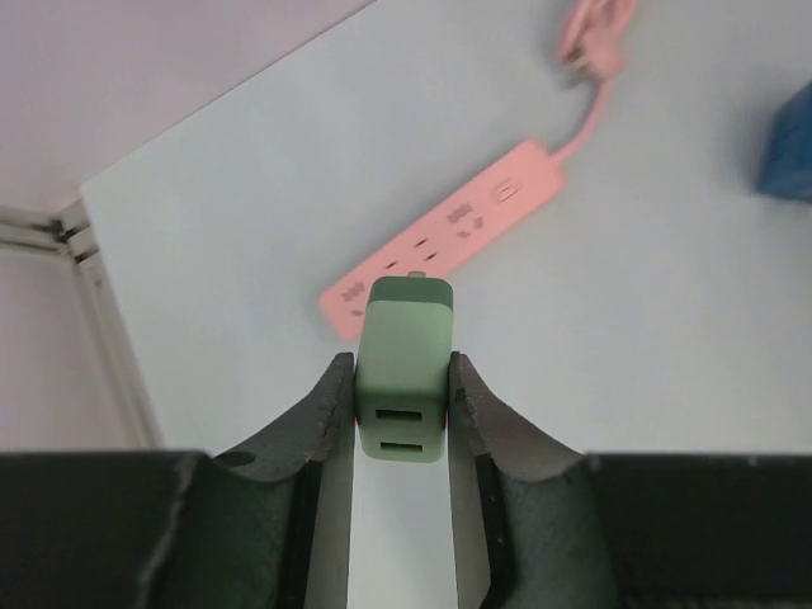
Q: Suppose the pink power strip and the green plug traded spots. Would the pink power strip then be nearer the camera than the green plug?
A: yes
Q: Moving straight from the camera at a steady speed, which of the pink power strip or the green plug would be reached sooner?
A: the green plug
